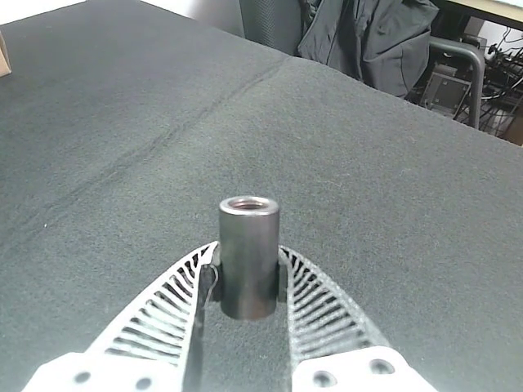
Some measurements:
Query: How long is the upright grey sleeve at (x=249, y=254) at its longest point? (Unit: metres)
Result: 0.041 m
Query: The upright grey sleeve at (x=249, y=254) — depth? (Unit: metres)
Result: 0.117 m
Query: Quick check: width of the upright grey sleeve at (x=249, y=254)? (Unit: metres)
Result: 0.019 m
